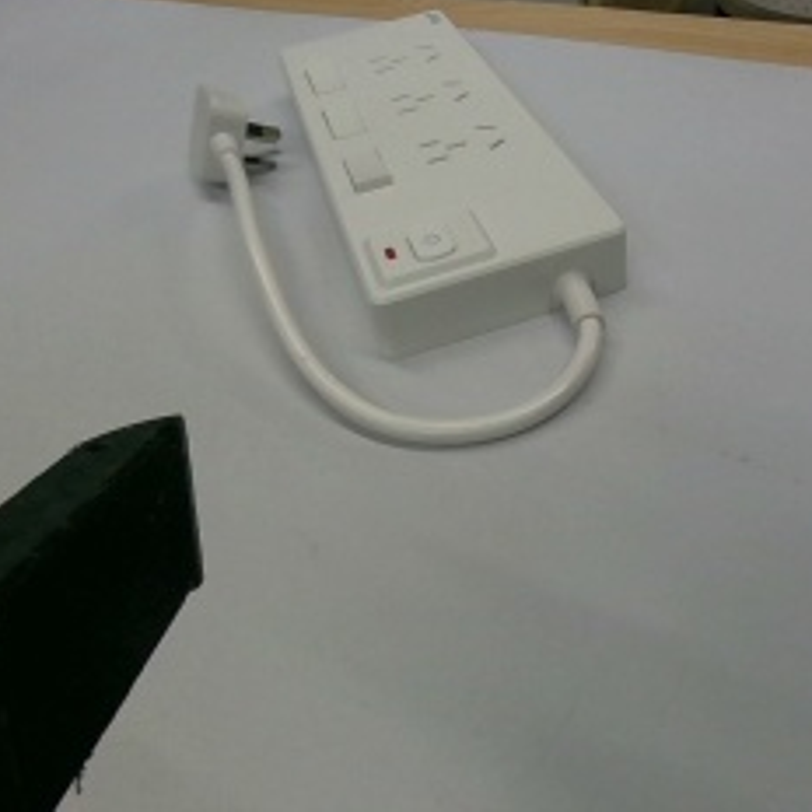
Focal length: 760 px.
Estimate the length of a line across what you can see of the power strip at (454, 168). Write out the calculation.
Real span ≈ 8.4 cm
Edges: (336, 209), (547, 136)
Span in pixels = √((547 − 336)² + (209 − 136)²) = 223 px
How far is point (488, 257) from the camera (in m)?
0.24
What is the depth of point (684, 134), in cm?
32.4
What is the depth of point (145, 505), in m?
0.08
